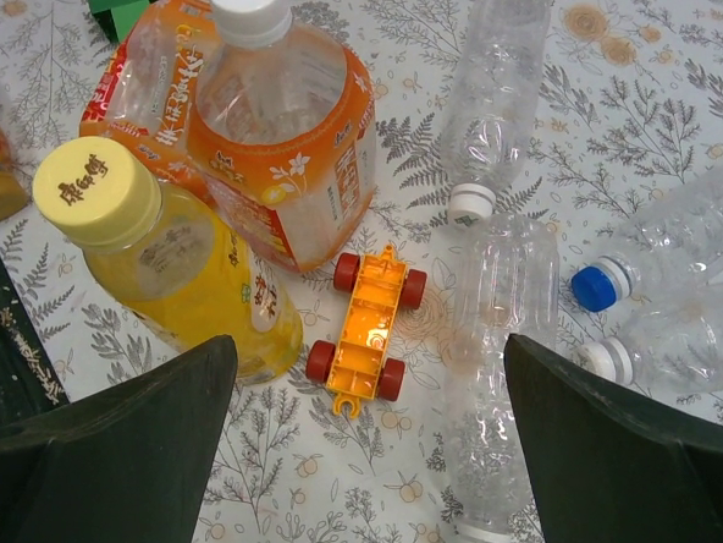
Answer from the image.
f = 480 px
### Someone sees this photo directly on a screen. Which half, right or left, should they look at to find the white cap at pixel x=253, y=15?
(A) right
(B) left
(B)

### Would panning the wrist camera slightly left bring the yellow cap at pixel x=93, y=190 nearer the image centre?
(A) yes
(B) no
(A)

### If the white cap at pixel x=253, y=15 were mistakenly moved to exactly where the yellow cap at pixel x=93, y=190 is, would it shift to the left or right?
(A) left
(B) right
(A)

### In a coordinate system for this image where y increases upward, would the yellow bottle at pixel x=160, y=251 get a higher y value than the white cap at pixel x=253, y=15?
(A) yes
(B) no
(B)

### Using the usual image convention with the origin at the top-left corner, which has a smaller row index: the yellow cap at pixel x=93, y=190 or the white cap at pixel x=253, y=15?
(A) the yellow cap
(B) the white cap
(B)

